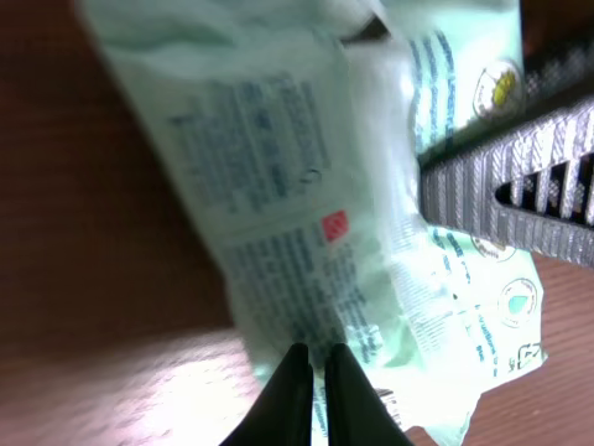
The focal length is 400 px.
The spot at pixel (116, 78) closer than the spot at pixel (542, 37)? Answer in JSON. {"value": true}
How far is the spot at pixel (408, 109) away from the spot at pixel (389, 229), in meters? Answer in JSON. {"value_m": 0.026}
Is the gap between the camera and the spot at pixel (389, 229) smaller than 0.044 metres? Answer in JSON. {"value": false}
